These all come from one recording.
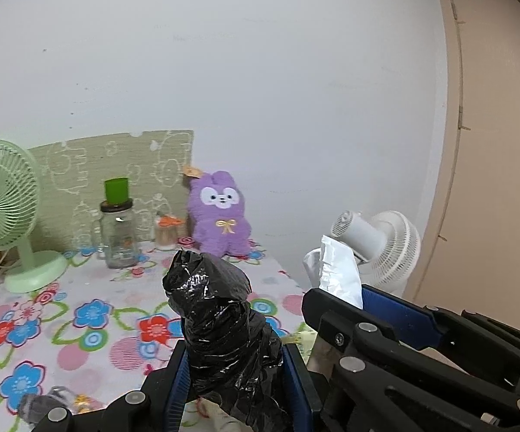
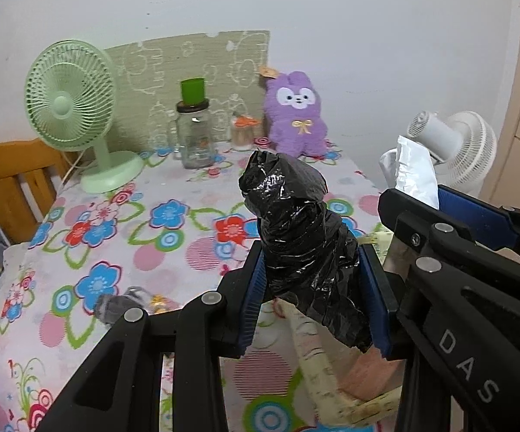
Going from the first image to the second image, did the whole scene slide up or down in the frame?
Up
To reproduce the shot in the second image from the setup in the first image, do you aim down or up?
Down
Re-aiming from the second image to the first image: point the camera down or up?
Up
